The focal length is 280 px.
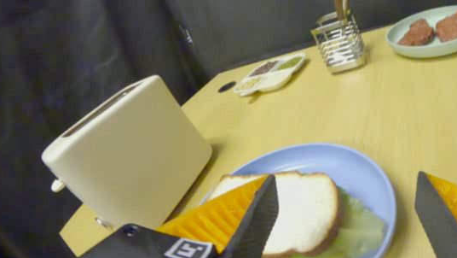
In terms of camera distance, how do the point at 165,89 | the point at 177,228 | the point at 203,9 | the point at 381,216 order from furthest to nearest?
the point at 203,9 → the point at 165,89 → the point at 381,216 → the point at 177,228

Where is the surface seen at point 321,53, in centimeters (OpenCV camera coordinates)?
(17.5, -16.5, 49.2)

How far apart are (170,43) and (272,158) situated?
0.78 m

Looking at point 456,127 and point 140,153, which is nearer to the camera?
point 456,127

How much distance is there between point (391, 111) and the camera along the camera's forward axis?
12.35 inches

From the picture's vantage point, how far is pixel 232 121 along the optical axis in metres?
0.56

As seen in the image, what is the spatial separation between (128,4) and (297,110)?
29.69 inches

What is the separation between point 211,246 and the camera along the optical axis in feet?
0.29

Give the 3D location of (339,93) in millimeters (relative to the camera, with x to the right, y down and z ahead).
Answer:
(179, -65, 423)

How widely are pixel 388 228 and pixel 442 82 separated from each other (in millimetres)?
260

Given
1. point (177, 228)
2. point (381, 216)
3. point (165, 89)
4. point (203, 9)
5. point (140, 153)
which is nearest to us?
point (177, 228)

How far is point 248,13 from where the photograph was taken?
885 mm

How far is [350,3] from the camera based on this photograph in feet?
2.23

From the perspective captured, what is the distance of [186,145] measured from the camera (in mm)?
415

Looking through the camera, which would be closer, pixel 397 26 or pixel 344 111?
pixel 344 111

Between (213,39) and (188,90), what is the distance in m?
0.24

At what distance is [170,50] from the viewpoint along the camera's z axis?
966 millimetres

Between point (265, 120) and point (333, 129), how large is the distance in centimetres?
15.2

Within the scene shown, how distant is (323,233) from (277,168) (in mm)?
147

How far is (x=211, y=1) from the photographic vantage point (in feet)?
3.05

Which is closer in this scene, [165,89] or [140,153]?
[140,153]

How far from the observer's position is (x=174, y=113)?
1.331 ft

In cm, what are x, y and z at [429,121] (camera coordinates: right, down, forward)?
(22.4, -0.2, 25.9)
